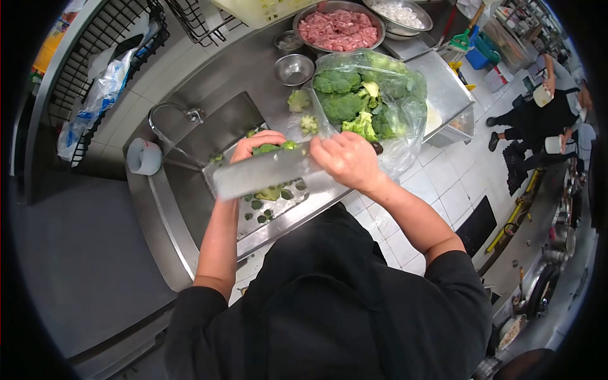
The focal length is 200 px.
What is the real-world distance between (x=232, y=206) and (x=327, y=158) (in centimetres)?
20.9

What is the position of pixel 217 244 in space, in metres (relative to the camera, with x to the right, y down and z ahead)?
(-0.184, 0.125, 0.355)

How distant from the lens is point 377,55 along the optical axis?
18.76 inches

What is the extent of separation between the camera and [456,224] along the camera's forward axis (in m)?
1.325

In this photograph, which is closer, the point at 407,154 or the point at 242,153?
the point at 242,153

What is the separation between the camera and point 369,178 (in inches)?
12.88

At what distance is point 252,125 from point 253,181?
864 mm

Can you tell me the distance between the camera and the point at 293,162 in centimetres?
31.0

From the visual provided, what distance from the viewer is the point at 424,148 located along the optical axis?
141.5 centimetres

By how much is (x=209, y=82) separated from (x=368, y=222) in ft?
4.623

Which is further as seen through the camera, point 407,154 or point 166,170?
point 166,170

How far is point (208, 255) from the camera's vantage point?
1.151 feet

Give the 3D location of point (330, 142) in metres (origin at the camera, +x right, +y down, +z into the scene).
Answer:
(0.039, -0.068, 0.322)

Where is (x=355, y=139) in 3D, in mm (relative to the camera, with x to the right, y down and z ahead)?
(84, -75, 323)

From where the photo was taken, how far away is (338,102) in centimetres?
53.3

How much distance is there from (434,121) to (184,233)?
3.582ft

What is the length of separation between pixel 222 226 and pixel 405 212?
0.363 metres

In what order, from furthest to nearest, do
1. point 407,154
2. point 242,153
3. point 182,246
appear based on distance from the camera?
point 182,246 → point 407,154 → point 242,153

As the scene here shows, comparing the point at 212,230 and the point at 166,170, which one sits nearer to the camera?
the point at 212,230

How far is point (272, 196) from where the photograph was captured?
1.172ft

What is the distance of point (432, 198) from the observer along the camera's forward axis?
1.357m

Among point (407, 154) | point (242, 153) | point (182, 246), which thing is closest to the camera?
point (242, 153)

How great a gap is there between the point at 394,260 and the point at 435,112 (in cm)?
120.3
